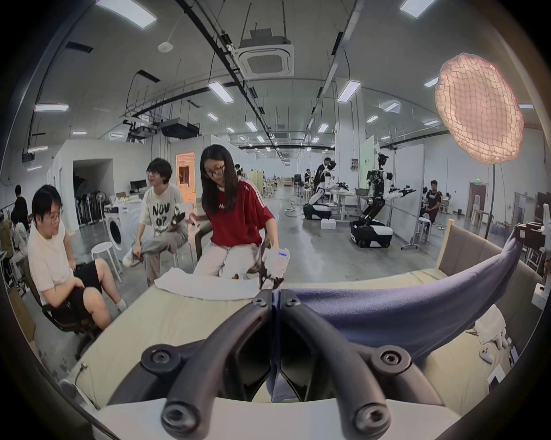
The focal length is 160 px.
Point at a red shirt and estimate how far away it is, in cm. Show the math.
Pixel: (236, 227)
Opposite edges: (225, 246), (254, 186)
Size in pixels = √((254 − 225)² + (246 − 186)²) = 67 px
True size ≈ 46.7 cm
Distance = focal length × true size / size in pixels = 160 × 46.7 / 67 = 111.5 cm
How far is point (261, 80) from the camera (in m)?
4.40
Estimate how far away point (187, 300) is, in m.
0.67
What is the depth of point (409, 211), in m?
2.20
